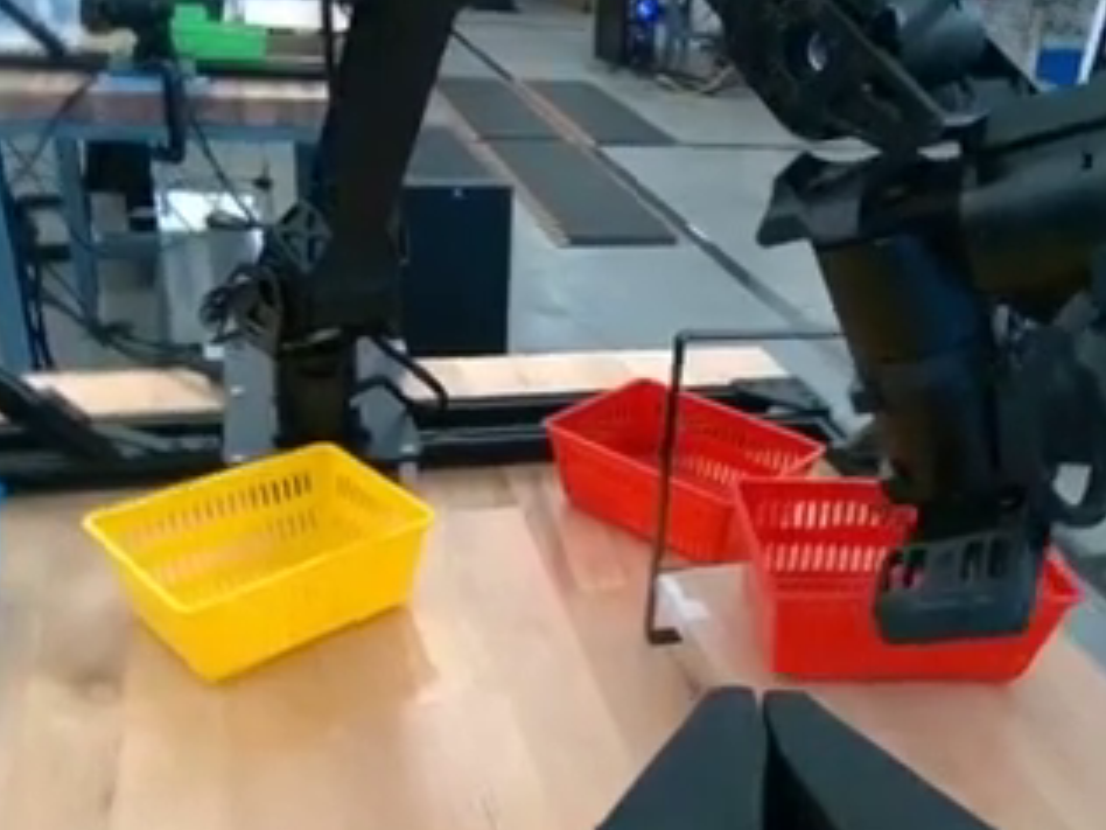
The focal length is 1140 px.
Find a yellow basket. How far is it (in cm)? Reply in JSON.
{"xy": [236, 555], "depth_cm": 65.6}
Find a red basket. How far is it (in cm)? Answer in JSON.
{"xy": [733, 450], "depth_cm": 78.6}
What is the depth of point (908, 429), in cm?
42.7
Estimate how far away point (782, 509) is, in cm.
61.2
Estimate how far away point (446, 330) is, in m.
2.70
